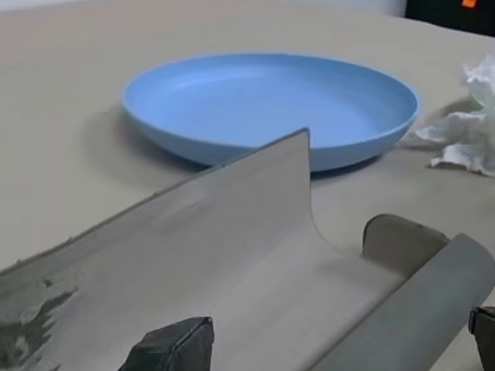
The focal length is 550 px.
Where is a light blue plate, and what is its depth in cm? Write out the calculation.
Location: (173, 108)
Edge pixels: (123, 102), (414, 118)
Size in pixels = sqrt((414 - 123)^2 + (118 - 102)^2) = 291 px
True size ≈ 17.7 cm
Depth = focal length * true size / size in pixels = 550 * 17.7 / 291 = 33.5 cm
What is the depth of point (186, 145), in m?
0.28
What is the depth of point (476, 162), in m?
0.32
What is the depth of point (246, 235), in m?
0.21
